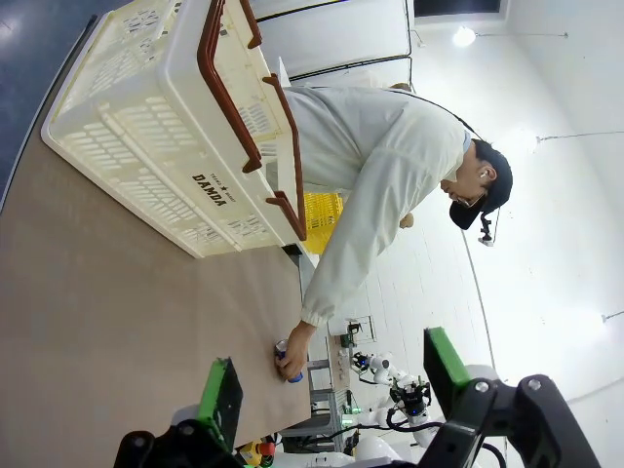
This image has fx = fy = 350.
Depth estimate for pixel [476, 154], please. 104.1 cm.
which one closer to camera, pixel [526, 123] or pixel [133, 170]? Pixel [133, 170].
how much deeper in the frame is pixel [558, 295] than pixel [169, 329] 333.6 cm.
